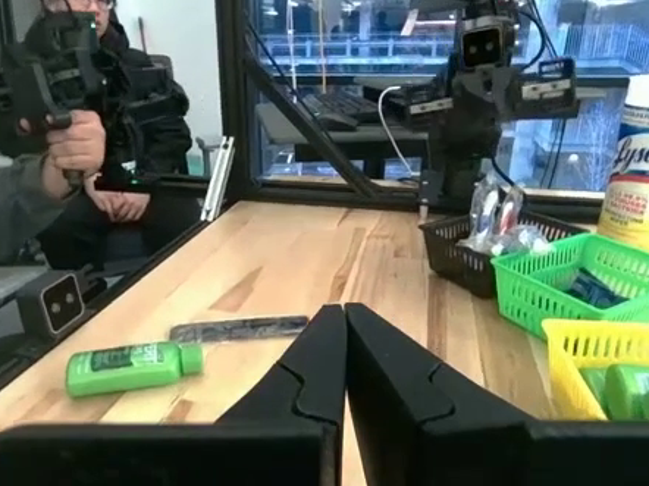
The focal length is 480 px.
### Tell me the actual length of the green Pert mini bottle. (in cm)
About 10.0 cm.

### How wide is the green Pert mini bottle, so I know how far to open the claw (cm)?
About 3.3 cm.

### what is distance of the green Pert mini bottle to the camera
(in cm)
About 36.2 cm.

